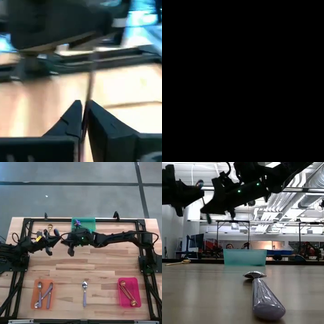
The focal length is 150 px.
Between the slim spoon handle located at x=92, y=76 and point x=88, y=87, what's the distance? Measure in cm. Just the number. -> 5.2
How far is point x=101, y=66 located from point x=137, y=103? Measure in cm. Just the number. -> 15.4
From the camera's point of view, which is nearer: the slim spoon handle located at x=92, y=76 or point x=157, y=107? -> point x=157, y=107
